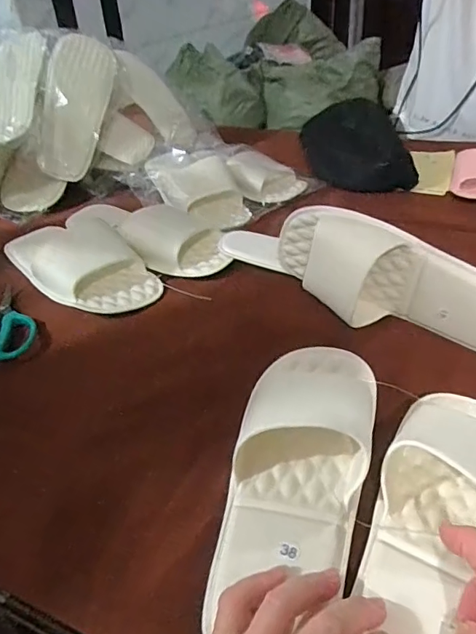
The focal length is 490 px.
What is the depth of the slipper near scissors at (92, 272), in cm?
59.0
